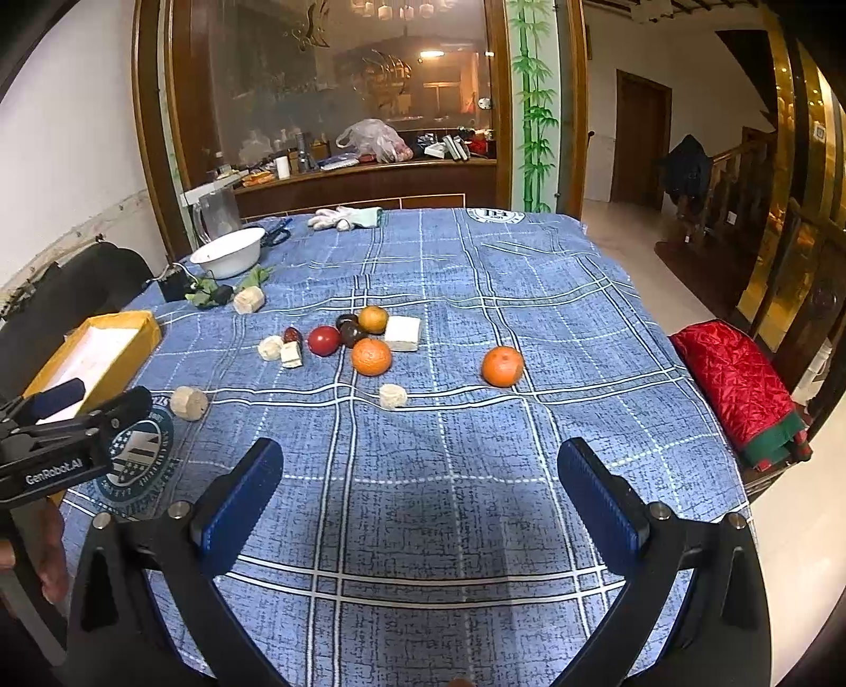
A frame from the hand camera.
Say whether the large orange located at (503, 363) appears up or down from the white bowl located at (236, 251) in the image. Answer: down
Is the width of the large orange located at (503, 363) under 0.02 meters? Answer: no
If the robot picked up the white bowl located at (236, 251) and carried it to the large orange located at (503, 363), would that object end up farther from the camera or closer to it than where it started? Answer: closer
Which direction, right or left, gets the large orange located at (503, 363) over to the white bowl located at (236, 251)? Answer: left
